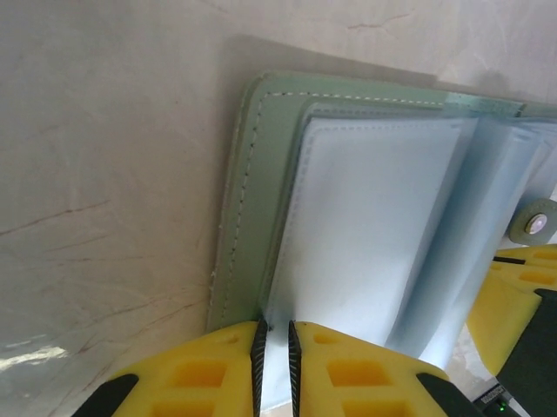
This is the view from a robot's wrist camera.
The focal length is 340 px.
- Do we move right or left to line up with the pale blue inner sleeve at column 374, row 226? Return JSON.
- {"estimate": "right"}
